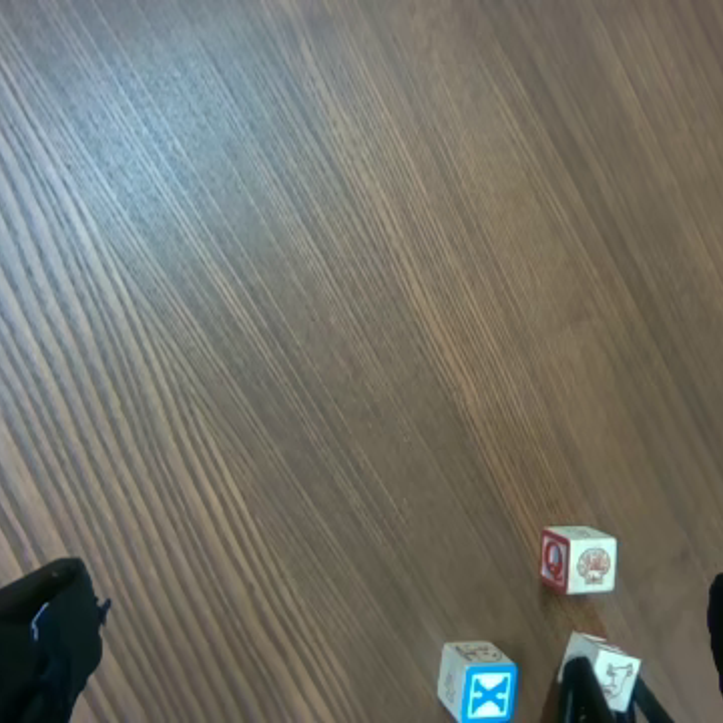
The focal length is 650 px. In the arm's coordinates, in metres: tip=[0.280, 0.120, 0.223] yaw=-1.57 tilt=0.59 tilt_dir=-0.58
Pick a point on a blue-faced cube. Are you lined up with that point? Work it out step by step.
Blue-faced cube: pixel (478, 681)
Spot straight below the gripper: (244, 441)
Gap right in the picture ≈ 0.114 m
Gap up in the picture ≈ -0.122 m
Picture right, in the arm's axes = (cos(yaw), sin(yaw)) = (cos(-1.57), sin(-1.57)) = (0.001, -1.000)
Picture up, in the arm's axes = (-sin(yaw), cos(yaw)) = (1.000, 0.001)
Move = gap right × picture right + gap up × picture up = 0.114 × (0.001, -1.000) + (-0.122) × (1.000, 0.001) = (-0.122, -0.114) m
New position = tip + move = (0.280, 0.120) + (-0.122, -0.114) = (0.158, 0.006) m
Distance to move = √((-0.122)² + (-0.114)²) = 0.167 m
Lined up (within 0.02 m)? 0.167 ≥ 0.02, so no
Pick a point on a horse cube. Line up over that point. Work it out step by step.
Horse cube: pixel (581, 551)
Spot straight below the gripper: (244, 441)
Gap right in the picture ≈ 0.174 m
Gap up in the picture ≈ -0.061 m
Picture right, in the arm's axes = (cos(yaw), sin(yaw)) = (cos(-1.57), sin(-1.57)) = (0.001, -1.000)
Picture up, in the arm's axes = (-sin(yaw), cos(yaw)) = (1.000, 0.001)
Move = gap right × picture right + gap up × picture up = 0.174 × (0.001, -1.000) + (-0.061) × (1.000, 0.001) = (-0.061, -0.174) m
New position = tip + move = (0.280, 0.120) + (-0.061, -0.174) = (0.219, -0.054) m
Distance to move = √((-0.061)² + (-0.174)²) = 0.184 m
Already lined up (within 0.02 m)? 0.184 ≥ 0.02, so no
